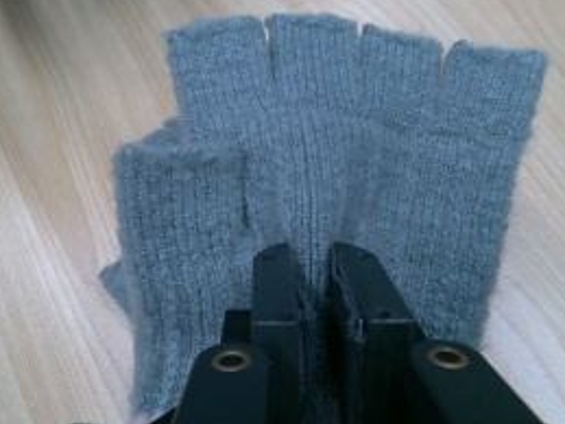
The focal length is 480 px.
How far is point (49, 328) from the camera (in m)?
0.175
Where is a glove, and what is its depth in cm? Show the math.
Position in the image: (334, 130)
Endpoints: (117, 195), (497, 261)
Size in the image = √((497 − 117)² + (261 − 195)²) = 386 px
Actual size ≈ 9.9 cm
Depth = focal length × actual size / size in the image = 480 × 9.9 / 386 = 12.3 cm
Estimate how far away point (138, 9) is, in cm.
21.5
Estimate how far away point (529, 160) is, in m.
0.190
